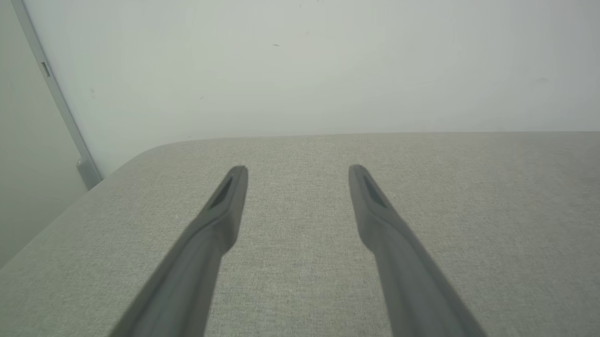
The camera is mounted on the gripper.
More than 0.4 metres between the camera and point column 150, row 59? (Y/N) Y
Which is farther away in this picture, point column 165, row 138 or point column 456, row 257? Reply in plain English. When point column 165, row 138 and point column 456, row 257 are compared by camera distance, the farther is point column 165, row 138.
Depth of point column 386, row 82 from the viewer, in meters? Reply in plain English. In this image, the depth of point column 386, row 82 is roughly 0.614 metres.
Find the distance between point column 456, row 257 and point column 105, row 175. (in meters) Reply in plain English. Going straight from point column 456, row 257 to point column 105, row 175 covers 0.991 metres.
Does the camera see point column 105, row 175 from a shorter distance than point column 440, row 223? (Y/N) N
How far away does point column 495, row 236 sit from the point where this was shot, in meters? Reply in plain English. From where the picture was taken, point column 495, row 236 is about 0.254 metres away.
